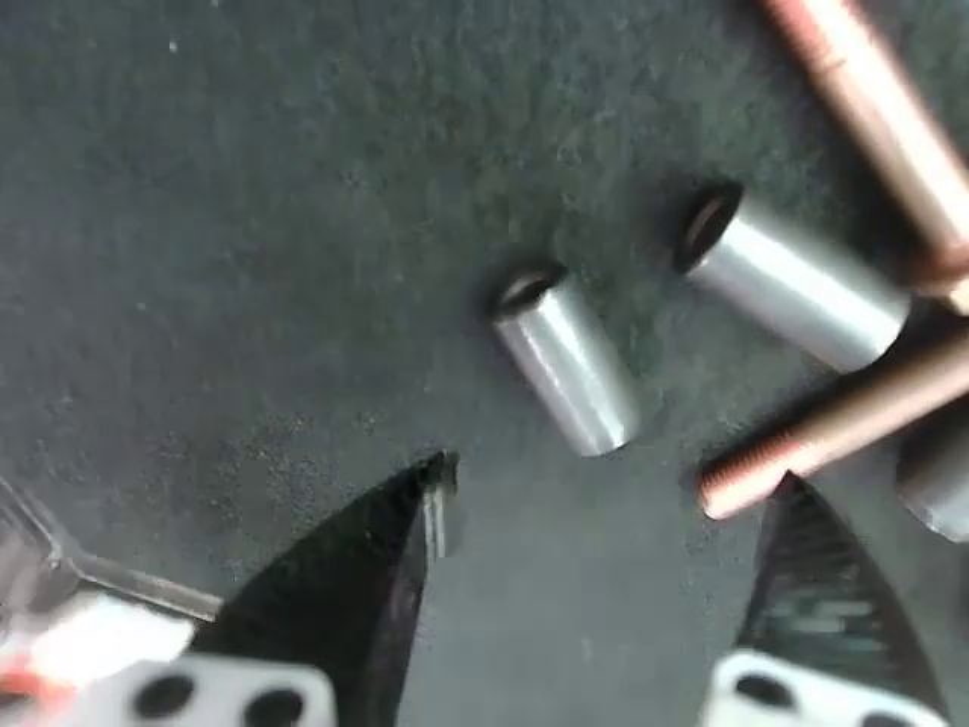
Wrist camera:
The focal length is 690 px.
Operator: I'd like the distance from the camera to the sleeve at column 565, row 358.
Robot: Looks like 13.6 cm.
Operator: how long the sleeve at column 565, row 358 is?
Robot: 4.2 cm or so.
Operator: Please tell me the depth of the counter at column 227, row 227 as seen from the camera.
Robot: The camera is 14.2 cm from the counter at column 227, row 227.
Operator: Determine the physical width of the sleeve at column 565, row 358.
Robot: roughly 1.8 cm
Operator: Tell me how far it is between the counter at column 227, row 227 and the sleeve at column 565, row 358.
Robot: Approximately 7.4 cm.
